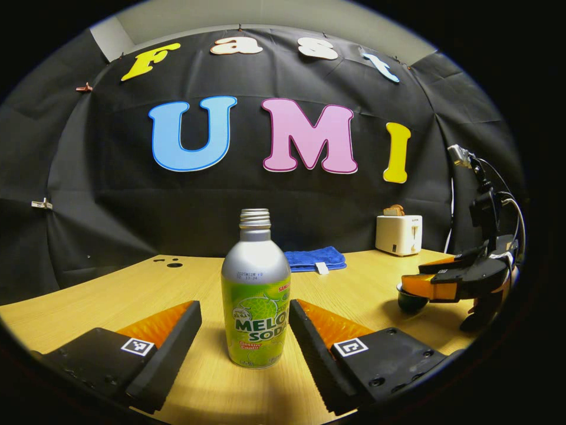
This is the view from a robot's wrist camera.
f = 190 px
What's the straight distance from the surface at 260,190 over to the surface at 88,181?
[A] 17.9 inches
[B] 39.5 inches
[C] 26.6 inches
[C]
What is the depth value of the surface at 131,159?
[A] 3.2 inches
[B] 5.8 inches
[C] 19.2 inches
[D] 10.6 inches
[C]
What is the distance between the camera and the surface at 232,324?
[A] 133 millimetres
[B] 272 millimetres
[A]
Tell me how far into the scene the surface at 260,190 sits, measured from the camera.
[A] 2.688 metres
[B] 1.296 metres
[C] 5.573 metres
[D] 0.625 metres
[D]
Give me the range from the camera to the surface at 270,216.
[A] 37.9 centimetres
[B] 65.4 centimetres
[B]
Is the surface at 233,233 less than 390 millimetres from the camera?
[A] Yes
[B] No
[B]
